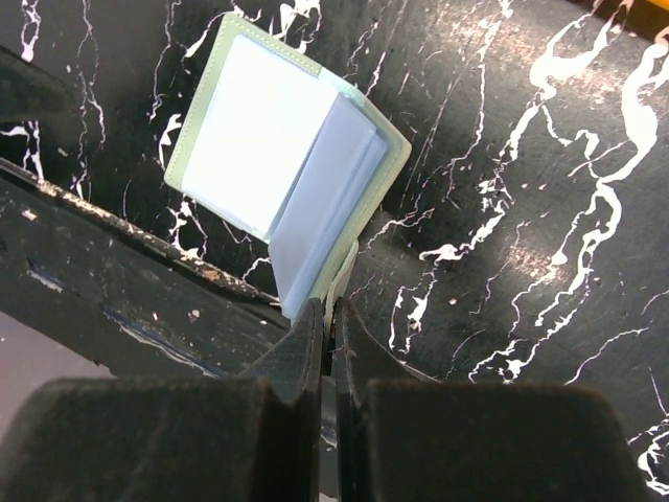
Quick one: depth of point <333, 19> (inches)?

It's 8.0 in away.

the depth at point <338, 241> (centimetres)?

The camera is 16.7 cm from point <338, 241>.

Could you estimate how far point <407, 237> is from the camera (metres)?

It's roughly 0.231 m from the lens.

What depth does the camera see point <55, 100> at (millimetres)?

176 mm from the camera.

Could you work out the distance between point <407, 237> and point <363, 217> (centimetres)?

It's about 7.7 cm.

